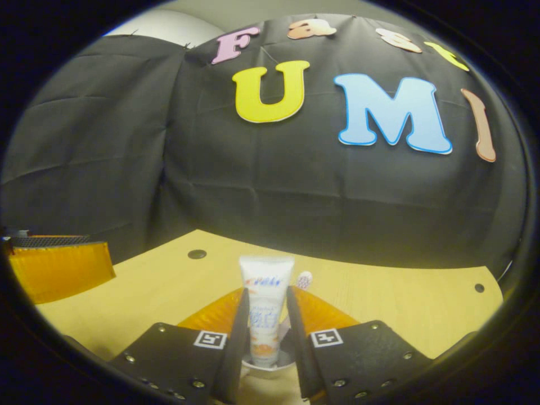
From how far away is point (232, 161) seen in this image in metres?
0.638

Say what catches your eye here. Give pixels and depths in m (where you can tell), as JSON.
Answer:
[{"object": "cup", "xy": [268, 367]}, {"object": "toothpaste", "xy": [265, 304], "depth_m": 0.121}]

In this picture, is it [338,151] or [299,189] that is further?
[299,189]

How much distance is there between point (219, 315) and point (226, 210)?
0.608m

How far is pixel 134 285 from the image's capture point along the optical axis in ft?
0.836

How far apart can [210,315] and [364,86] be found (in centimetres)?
67.3

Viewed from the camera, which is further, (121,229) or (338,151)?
(121,229)

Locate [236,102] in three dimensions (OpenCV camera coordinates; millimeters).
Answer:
(-128, -441, 593)

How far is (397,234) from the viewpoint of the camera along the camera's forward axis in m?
0.419

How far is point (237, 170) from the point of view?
0.635 m

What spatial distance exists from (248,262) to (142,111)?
93.9cm

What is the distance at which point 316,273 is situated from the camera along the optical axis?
0.367 m

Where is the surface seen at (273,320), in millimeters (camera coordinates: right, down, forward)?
(3, 110, 119)

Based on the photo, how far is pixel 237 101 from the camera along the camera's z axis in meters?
0.591

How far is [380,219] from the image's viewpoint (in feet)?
1.452

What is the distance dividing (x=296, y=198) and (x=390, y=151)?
332 mm

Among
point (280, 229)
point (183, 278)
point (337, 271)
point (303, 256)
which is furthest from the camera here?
point (280, 229)

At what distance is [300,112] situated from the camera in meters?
0.511
